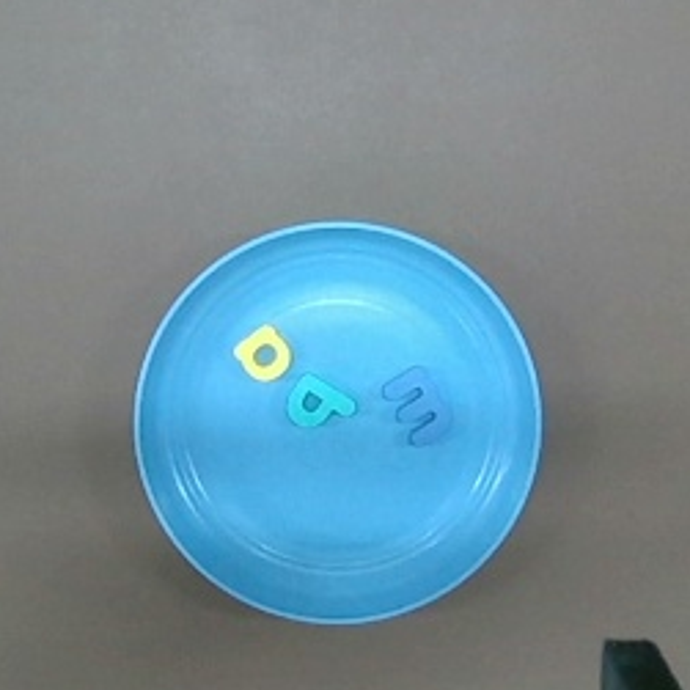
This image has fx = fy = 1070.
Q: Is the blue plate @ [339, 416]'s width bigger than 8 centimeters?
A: yes
